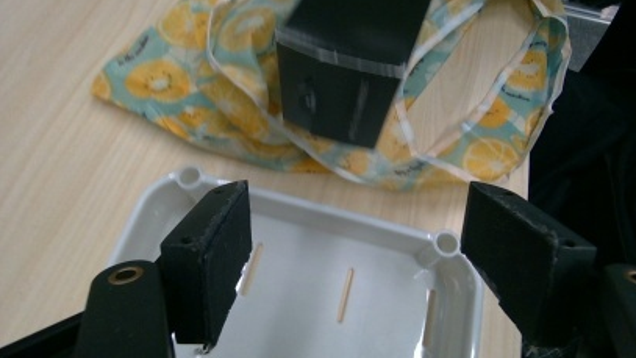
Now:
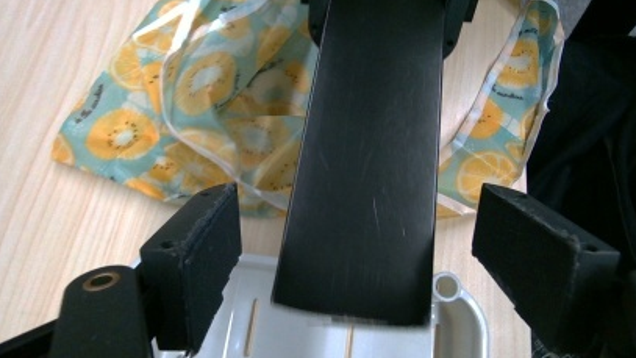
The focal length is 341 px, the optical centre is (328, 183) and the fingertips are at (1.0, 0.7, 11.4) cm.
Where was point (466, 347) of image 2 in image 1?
[460, 302]
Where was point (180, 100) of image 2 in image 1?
[224, 41]
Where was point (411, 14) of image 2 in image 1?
out of view
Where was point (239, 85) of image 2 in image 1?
[276, 39]
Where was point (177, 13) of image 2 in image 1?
out of view
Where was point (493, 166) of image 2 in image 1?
[497, 151]
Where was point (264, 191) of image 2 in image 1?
[290, 132]
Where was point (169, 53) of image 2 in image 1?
[219, 3]
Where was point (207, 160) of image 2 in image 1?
[239, 93]
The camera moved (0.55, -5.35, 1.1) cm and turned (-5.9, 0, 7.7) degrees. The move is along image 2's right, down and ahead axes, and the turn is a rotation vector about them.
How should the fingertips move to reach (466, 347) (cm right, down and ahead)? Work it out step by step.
In image 1: (460, 302)
Lens distortion: small
Corrected for the turn = (460, 302) rotated by (5.9, 0, -7.7) degrees = (468, 246)
Parallax in y = 246 - 347 = -101 px
Pixels from centre = 246 - 183 = 63 px
Depth = (focal length * move down - pixels from centre * move ahead) / parallax = (341 * (-5.35) - 63 * 1.1) / (-101) = (-1824.35 - 69.3) / (-101) = -1893.65 / (-101) = 18.7 cm
Right of the camera ≈ 7.7 cm
Down from the camera ≈ 9.1 cm
From the fingertips = (right, down, depth) - fingertips = (7.7, 9.1, 18.7) - (1.0, 0.7, 11.4) = (6.7, 8.4, 7.3) cm
Between the fingers? no
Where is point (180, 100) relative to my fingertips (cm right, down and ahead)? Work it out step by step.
In image 1: (224, 41)
Lens distortion: small
Corrected for the turn = (224, 41) rotated by (5.9, 0, -7.7) degrees = (198, 14)
Parallax in y = 14 - 100 = -86 px
Pixels from centre = 14 - 183 = -169 px
Depth = (focal length * move down - pixels from centre * move ahead) / parallax = (341 * (-5.35) - (-169) * 1.1) / (-86) = (-1824.35 - (-185.9)) / (-86) = -1638.45 / (-86) = 19.1 cm
Right of the camera = (x - centre x) * depth / focal length = (180 - 328) * 19.1 / 341 = -8.3 cm
Down from the camera = (y - centre y) * depth / focal length = (100 - 183) * 19.1 / 341 = -4.6 cm
From the fingertips = (right, down, depth) - fingertips = (-8.3, -4.6, 19.1) - (1.0, 0.7, 11.4) = (-9.3, -5.3, 7.7) cm
Between the fingers? no
